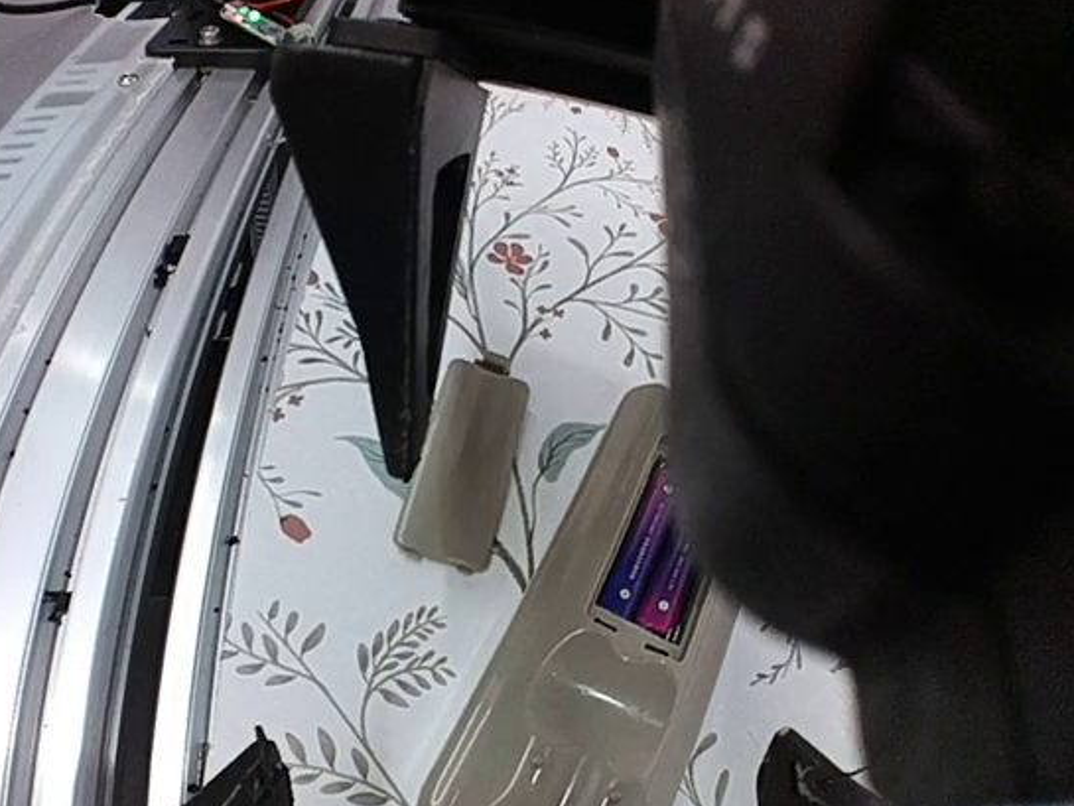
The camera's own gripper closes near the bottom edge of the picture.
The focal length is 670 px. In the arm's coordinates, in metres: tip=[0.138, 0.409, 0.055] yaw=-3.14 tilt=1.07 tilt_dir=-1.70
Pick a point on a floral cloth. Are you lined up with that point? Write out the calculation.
Floral cloth: pixel (359, 645)
Going straight down, the gripper lands at: (491, 786)
Offset right in the picture: about -0.026 m
Offset up in the picture: about 0.033 m
Picture right, in the arm's axes = (cos(yaw), sin(yaw)) = (cos(-3.14), sin(-3.14)) = (-1.000, -0.002)
Picture up, in the arm's axes = (-sin(yaw), cos(yaw)) = (0.002, -1.000)
Move = offset right * picture right + offset up * picture up = -0.026 * (-1.000, -0.002) + 0.033 * (0.002, -1.000) = (0.026, -0.033) m
Target = tip + move = (0.138, 0.409) + (0.026, -0.033) = (0.164, 0.376) m
Length of the move = sqrt(0.026^2 + (-0.033)^2) = 0.042 m
Lined up (within 0.02 m)? 0.042 >= 0.02, so no
